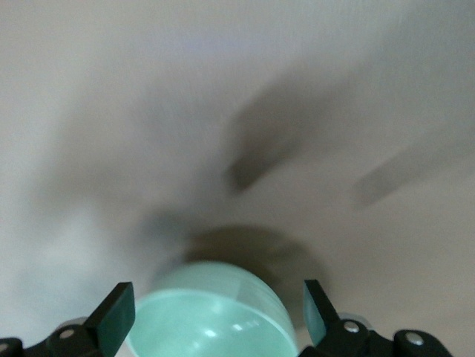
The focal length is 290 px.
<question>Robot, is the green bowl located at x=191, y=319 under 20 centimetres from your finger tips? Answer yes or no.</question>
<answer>Yes</answer>
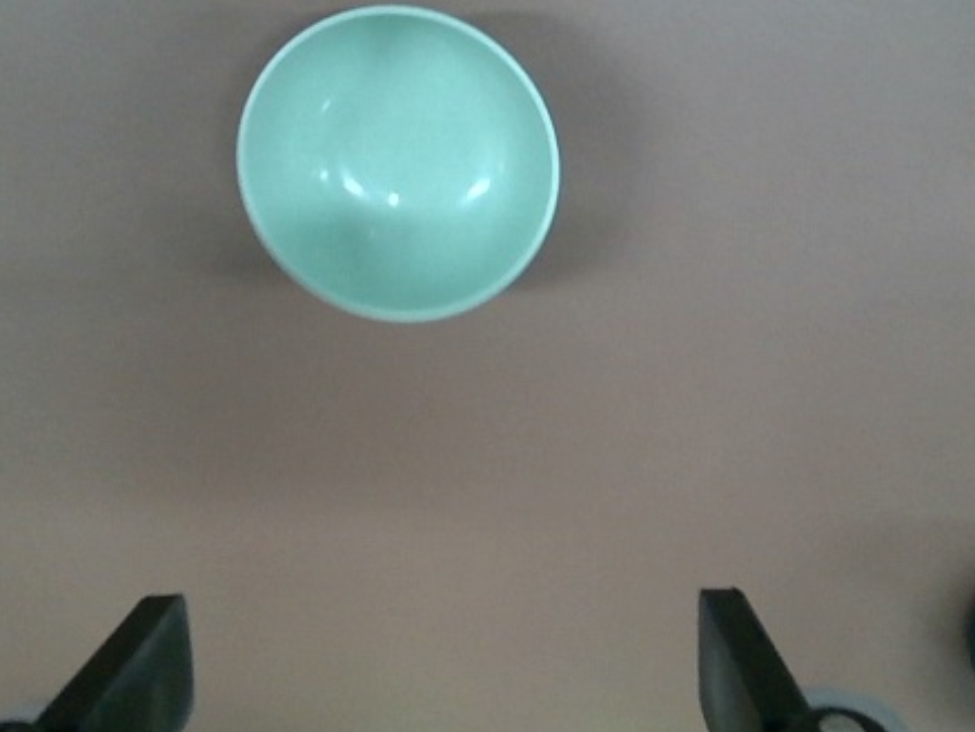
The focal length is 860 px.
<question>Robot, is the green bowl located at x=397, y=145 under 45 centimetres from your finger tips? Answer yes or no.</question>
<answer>Yes</answer>
